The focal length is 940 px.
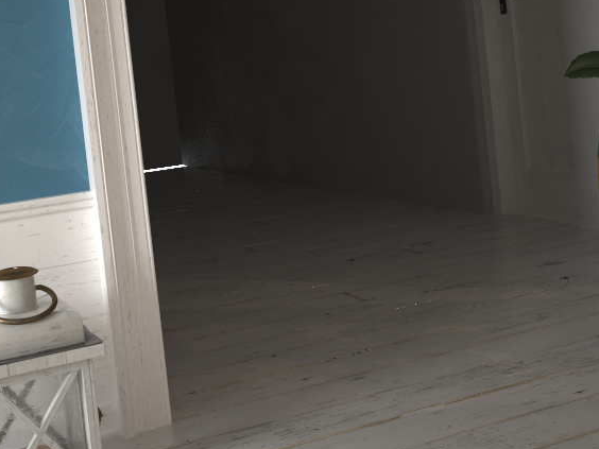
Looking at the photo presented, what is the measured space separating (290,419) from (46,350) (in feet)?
2.23

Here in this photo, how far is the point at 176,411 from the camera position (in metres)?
2.45

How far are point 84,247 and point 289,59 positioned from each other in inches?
168

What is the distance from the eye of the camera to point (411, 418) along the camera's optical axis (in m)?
2.29

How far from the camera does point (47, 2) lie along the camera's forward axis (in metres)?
2.13

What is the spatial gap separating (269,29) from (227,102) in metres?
1.05

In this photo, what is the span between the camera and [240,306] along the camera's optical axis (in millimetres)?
3420

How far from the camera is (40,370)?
1899 mm

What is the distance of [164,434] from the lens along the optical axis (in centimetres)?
230

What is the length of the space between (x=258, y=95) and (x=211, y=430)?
15.7ft

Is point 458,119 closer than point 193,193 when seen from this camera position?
Yes

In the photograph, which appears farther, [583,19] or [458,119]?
[458,119]

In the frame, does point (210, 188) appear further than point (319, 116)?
Yes

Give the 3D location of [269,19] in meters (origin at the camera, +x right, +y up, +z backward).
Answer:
(-0.21, 1.43, -6.50)

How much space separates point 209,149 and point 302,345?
5194 millimetres

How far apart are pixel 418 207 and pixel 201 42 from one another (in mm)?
3288

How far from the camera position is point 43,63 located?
2.15 metres

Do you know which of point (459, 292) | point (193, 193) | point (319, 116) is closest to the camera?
point (459, 292)

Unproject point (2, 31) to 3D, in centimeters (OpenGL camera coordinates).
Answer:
(-69, 44, -209)

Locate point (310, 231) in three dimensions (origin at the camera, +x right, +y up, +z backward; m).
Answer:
(0.05, -0.03, -4.71)

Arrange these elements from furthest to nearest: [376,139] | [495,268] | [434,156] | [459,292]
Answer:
1. [376,139]
2. [434,156]
3. [495,268]
4. [459,292]

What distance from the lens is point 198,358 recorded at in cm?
287

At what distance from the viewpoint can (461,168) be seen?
484 cm
